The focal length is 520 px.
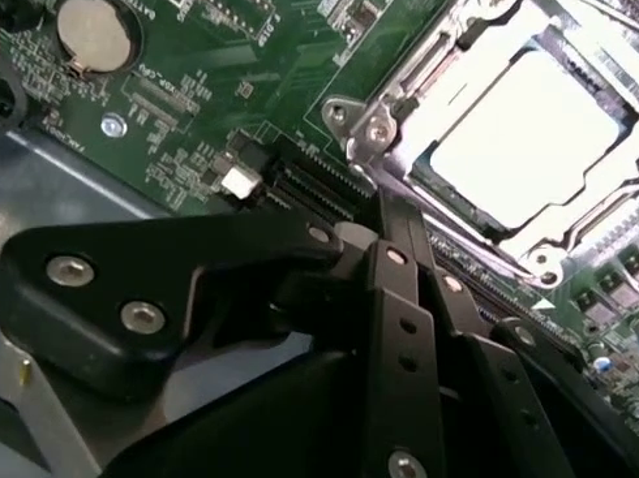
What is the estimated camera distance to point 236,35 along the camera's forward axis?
0.149 meters

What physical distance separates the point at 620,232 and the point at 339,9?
0.379 ft

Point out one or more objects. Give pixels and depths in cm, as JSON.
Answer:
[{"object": "round coin battery", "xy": [91, 31], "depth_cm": 14.7}, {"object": "cpu", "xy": [531, 121], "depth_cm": 14.4}]

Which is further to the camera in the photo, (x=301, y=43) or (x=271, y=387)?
(x=301, y=43)

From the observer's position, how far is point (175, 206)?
0.180m

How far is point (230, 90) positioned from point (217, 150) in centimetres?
2.0

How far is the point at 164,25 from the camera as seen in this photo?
150 millimetres

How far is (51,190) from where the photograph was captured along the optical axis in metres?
0.163

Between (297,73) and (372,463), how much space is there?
0.389 feet

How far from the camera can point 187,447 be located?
64 millimetres

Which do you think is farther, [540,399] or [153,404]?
[540,399]

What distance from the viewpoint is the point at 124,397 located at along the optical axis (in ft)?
0.243

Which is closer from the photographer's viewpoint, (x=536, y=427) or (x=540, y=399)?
(x=536, y=427)

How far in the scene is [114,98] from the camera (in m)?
0.163

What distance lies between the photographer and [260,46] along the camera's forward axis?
0.492ft

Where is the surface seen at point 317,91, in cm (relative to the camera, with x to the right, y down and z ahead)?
(0.0, -4.4, 15.5)

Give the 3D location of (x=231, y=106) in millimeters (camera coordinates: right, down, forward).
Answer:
(-27, -40, 160)
